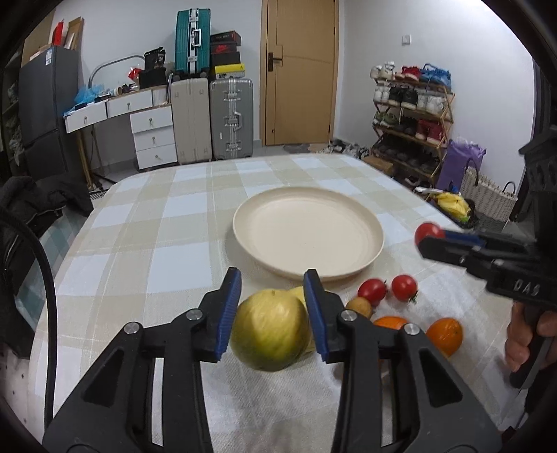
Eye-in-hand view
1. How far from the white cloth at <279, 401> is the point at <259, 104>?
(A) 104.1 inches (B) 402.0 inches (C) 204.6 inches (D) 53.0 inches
A
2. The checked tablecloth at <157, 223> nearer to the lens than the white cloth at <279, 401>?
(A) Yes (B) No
B
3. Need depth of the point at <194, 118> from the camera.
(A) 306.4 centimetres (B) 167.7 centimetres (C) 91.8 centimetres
B
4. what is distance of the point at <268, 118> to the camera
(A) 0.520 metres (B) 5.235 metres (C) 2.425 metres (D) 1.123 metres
C
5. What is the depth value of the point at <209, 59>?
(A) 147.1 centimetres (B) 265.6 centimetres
A
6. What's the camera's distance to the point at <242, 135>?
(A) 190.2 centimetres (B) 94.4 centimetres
A
